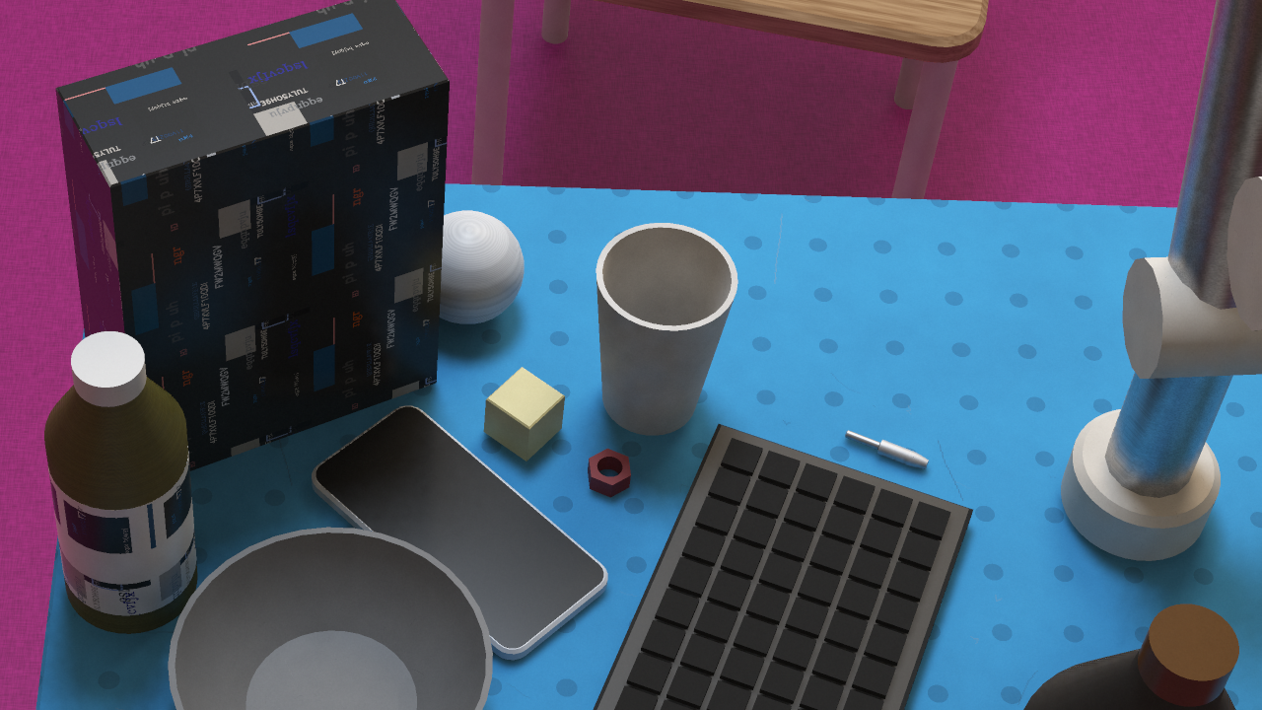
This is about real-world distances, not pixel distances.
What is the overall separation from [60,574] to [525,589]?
8.43 inches

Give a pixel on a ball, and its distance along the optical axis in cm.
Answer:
[478, 267], 129.0 cm

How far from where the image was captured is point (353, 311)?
122.9 cm

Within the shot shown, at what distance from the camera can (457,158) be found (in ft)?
8.81

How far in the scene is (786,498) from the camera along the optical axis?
49.67 inches

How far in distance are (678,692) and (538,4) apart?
173.9 centimetres

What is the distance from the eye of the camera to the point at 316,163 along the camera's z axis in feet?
3.74

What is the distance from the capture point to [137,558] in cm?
115.6

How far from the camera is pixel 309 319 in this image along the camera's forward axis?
1217 millimetres

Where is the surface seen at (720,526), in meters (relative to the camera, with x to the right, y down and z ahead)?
(0.042, 0.081, 1.244)

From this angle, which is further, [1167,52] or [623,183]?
[1167,52]

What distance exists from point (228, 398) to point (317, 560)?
0.09 metres

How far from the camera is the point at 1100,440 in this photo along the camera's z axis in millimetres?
1273

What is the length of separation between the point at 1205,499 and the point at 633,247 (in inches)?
11.70

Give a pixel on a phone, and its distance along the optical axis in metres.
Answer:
[463,526], 1.243 metres

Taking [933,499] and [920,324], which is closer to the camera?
[933,499]

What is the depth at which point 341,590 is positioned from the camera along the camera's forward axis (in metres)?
1.20

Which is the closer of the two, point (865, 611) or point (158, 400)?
point (158, 400)

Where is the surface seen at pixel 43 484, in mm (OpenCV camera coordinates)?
(-530, 117, 2388)
